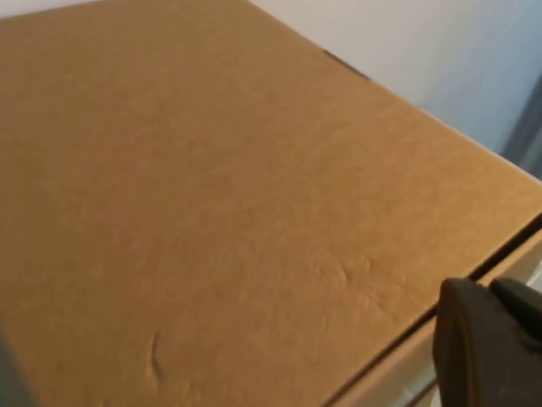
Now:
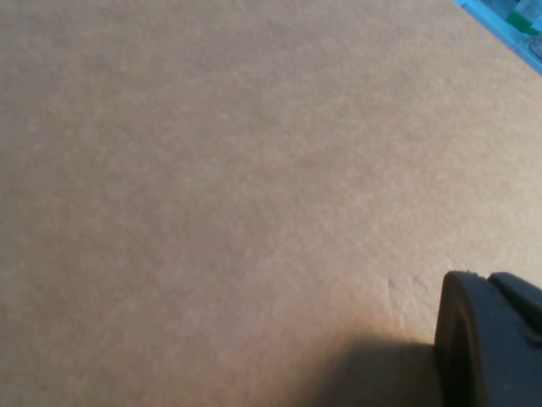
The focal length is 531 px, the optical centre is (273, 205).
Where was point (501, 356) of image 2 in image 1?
on the gripper
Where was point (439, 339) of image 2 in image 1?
on the gripper
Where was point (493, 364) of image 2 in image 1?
on the gripper
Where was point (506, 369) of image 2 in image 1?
on the gripper
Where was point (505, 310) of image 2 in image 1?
on the gripper
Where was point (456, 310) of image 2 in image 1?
on the gripper
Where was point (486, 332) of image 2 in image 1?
on the gripper
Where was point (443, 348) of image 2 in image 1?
on the gripper
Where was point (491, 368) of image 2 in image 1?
on the gripper
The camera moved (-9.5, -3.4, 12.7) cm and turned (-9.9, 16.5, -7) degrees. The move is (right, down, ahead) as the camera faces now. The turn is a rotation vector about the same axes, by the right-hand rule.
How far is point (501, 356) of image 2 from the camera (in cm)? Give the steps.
In image 1: it moves with the camera, so can't triangulate
Depth ≈ 8.2 cm
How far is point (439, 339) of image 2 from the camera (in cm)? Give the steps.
In image 1: it moves with the camera, so can't triangulate
Depth ≈ 11.5 cm
